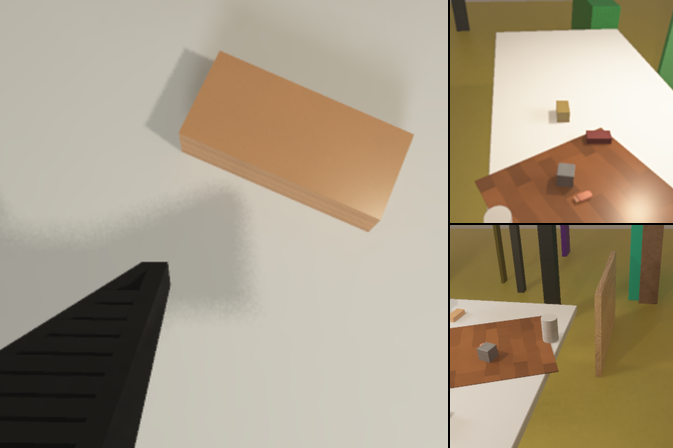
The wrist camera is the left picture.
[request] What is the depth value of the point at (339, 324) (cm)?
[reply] Approximately 19.7 cm
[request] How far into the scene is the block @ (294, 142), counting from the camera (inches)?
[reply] Approximately 7.6 in
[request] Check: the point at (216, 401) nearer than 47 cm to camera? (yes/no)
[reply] Yes
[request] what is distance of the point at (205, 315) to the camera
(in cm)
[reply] Approximately 19.7 cm
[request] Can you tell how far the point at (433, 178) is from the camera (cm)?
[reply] Approximately 20.9 cm
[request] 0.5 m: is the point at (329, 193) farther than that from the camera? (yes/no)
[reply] No
